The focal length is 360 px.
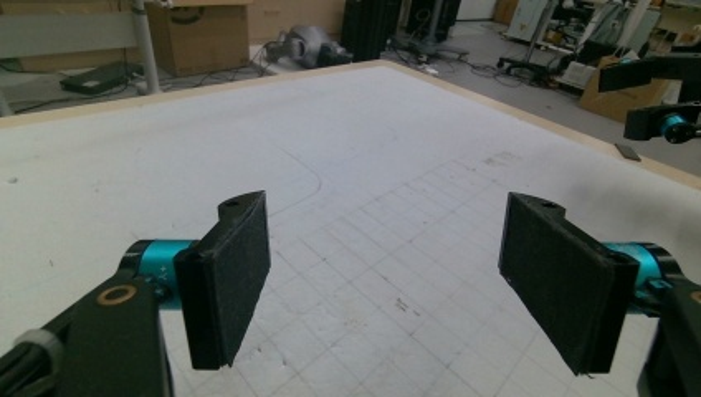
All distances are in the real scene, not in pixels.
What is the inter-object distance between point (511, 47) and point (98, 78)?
4234 mm

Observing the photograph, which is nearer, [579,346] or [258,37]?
[579,346]

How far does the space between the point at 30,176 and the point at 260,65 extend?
247.1cm

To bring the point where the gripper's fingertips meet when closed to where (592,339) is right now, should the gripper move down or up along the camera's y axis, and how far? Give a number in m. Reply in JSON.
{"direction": "down", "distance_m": 0.020}

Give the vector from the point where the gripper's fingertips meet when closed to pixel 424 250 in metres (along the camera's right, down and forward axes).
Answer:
(0.042, 0.029, 0.139)

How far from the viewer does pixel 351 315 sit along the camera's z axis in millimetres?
201

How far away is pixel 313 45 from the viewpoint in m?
2.439

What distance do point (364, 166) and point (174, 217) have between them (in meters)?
0.167

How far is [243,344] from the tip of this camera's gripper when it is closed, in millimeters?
112

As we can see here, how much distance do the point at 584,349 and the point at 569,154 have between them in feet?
1.380

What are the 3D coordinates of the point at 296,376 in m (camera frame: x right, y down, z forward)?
(-0.026, 0.084, 0.170)

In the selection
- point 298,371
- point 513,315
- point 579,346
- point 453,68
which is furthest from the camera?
point 453,68

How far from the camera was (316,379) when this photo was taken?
16.9 cm

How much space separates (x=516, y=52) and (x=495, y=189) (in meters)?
4.429

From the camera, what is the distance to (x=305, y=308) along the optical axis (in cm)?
20.1

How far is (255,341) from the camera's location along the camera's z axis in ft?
0.593

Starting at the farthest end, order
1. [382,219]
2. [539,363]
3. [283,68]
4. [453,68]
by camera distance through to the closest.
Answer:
[453,68] → [283,68] → [382,219] → [539,363]

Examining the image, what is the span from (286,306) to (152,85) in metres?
1.968

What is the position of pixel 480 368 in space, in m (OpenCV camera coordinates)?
(0.067, 0.088, 0.185)

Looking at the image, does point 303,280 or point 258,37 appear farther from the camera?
point 258,37

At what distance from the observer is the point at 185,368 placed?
6.53 inches

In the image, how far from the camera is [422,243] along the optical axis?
0.257 m

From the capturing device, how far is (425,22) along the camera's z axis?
3.453 meters

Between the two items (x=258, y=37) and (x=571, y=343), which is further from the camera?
(x=258, y=37)

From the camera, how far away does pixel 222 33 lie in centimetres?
226.8

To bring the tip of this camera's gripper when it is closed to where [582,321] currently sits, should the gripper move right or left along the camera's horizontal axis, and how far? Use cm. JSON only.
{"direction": "right", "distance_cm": 3.6}

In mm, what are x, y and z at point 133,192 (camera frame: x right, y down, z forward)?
(-160, -4, 262)
